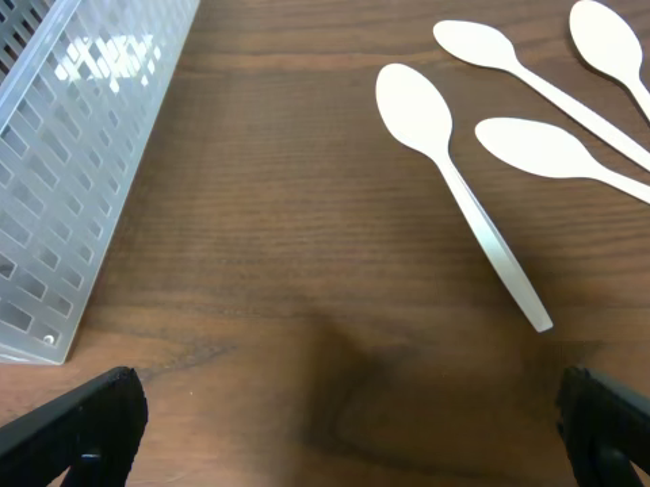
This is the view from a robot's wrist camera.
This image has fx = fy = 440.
Report the distance the white basket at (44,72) lies ahead of the fingertips along the gripper's heading.
A) 24.4 centimeters B) 51.2 centimeters C) 107.4 centimeters D) 11.6 centimeters
D
Is the white basket positioned to the left or right of the gripper in this frame?
A) left B) right
A
In the wrist-mounted camera's frame, is an up or a down shift needed to point at the white basket?
A) down B) up
B
